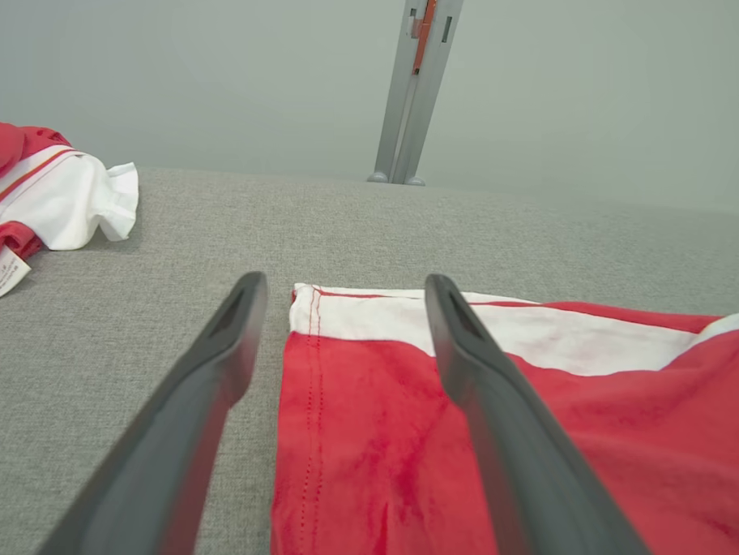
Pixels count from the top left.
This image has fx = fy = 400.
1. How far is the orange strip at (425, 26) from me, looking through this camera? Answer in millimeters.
Its depth is about 581mm.
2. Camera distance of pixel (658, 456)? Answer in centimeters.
17.3cm from the camera.
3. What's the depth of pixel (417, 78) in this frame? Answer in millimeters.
Roughly 627mm.
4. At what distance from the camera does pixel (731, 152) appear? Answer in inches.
That's 31.9in.
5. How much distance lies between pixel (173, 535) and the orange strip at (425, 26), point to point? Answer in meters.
Around 0.677m, point to point.
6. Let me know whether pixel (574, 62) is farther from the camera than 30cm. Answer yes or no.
Yes
